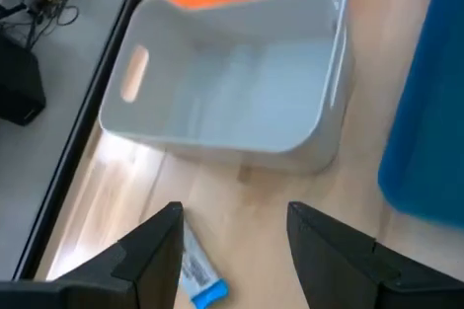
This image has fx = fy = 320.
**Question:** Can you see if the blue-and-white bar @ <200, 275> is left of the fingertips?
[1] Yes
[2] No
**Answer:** 1

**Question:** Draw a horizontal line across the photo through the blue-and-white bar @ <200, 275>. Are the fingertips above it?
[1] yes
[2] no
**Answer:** 1

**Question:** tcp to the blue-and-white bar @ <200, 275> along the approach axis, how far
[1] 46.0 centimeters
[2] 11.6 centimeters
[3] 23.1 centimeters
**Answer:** 2

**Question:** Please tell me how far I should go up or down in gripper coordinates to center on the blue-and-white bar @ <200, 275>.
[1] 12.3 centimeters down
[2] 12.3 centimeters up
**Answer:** 1

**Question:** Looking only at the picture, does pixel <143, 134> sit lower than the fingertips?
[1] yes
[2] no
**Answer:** 2

